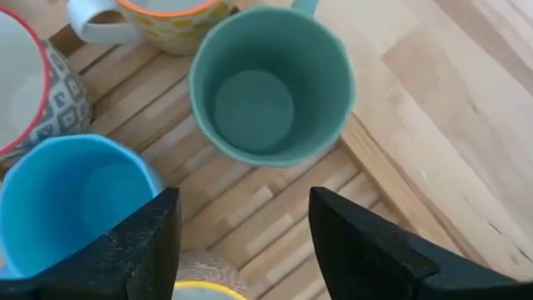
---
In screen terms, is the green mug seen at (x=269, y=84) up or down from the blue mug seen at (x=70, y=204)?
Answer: up
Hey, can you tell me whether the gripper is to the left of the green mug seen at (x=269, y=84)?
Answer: yes
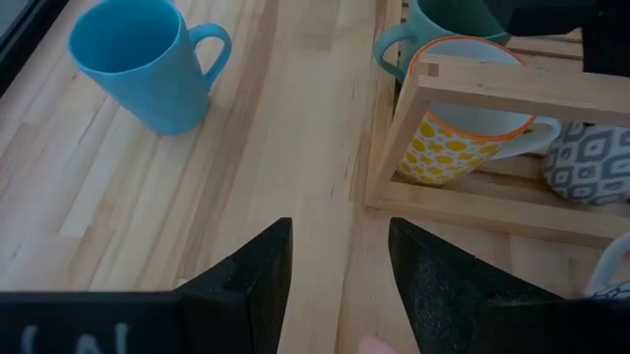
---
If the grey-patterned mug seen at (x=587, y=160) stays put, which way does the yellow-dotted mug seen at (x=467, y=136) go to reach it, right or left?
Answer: right
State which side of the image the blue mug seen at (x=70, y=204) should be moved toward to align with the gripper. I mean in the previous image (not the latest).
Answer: right
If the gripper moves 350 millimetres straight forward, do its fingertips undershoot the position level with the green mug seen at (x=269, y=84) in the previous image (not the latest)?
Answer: no
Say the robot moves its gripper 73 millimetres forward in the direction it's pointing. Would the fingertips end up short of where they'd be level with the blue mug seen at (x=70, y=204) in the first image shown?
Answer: yes
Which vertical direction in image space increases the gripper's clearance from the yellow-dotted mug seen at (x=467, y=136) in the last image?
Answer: down
